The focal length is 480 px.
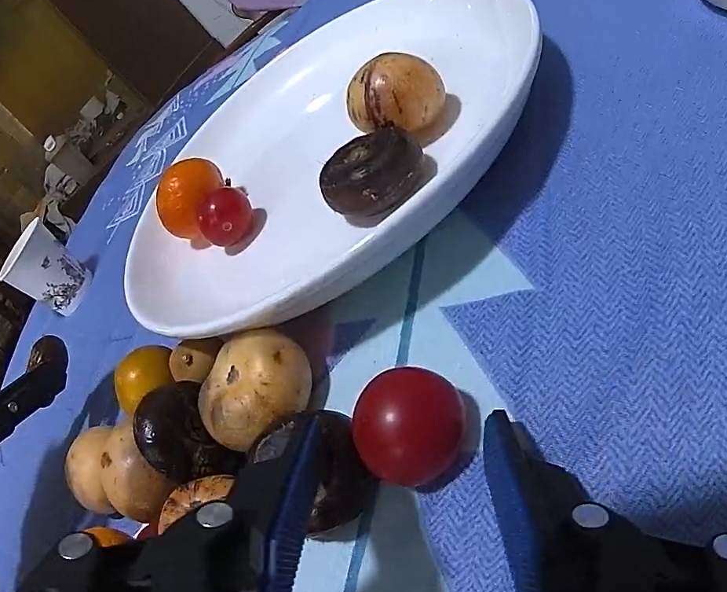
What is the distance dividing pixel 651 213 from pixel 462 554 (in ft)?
0.38

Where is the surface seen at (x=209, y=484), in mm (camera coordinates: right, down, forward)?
(-51, 61, 145)

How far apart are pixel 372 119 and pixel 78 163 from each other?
1.42 m

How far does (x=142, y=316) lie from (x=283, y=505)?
155mm

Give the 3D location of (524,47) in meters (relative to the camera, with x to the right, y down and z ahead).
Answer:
(0.062, -0.100, 0.168)

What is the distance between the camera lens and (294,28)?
46.6 cm

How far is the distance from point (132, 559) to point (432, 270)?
13.6cm

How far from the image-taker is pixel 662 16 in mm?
178

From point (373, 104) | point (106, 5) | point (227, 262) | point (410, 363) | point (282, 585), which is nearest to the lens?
point (282, 585)

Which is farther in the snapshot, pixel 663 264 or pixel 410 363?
pixel 410 363

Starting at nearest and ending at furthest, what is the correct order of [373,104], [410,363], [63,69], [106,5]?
[410,363] → [373,104] → [106,5] → [63,69]

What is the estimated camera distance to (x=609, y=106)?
0.17m

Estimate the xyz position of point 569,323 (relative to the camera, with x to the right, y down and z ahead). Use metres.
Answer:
(0.060, 0.008, 0.131)

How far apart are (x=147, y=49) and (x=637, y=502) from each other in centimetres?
146.9

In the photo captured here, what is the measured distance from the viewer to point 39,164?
149.6cm

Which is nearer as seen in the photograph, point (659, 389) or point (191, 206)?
point (659, 389)

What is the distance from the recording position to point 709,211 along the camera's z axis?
119mm

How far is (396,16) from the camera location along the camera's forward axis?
277mm

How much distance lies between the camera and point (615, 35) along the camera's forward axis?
0.618 feet

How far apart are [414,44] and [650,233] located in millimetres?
201

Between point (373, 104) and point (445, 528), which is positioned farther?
point (373, 104)

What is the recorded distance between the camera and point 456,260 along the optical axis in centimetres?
17.0

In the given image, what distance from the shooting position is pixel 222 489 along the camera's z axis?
142 millimetres
